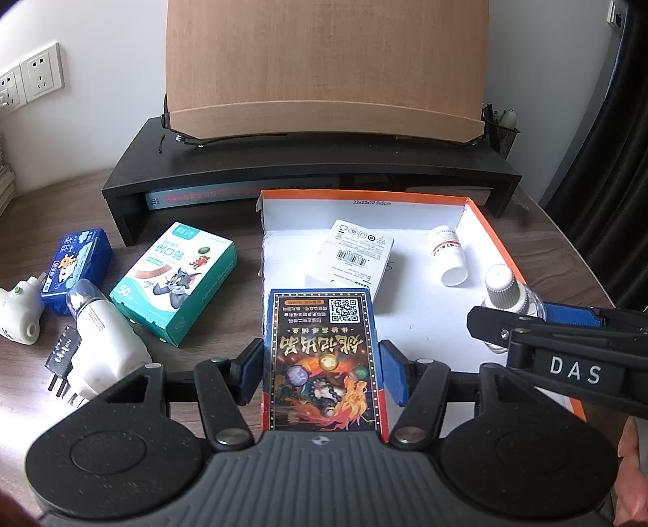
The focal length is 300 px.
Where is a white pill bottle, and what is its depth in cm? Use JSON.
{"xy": [448, 255], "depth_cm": 26.7}
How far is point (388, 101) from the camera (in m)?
0.30
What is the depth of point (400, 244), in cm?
30.8
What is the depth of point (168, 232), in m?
0.25
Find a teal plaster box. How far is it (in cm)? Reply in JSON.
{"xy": [174, 283], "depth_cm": 21.7}
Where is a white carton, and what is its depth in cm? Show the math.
Location: (361, 251)
Edges: (319, 251), (384, 272)
Size in pixels = √((384 - 319)² + (272 - 251)²) = 68 px
Real size ≈ 5.8 cm
Distance = focal length × real size / size in pixels = 300 × 5.8 / 68 = 25.6 cm
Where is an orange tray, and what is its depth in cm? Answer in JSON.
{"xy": [486, 227], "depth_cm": 27.8}
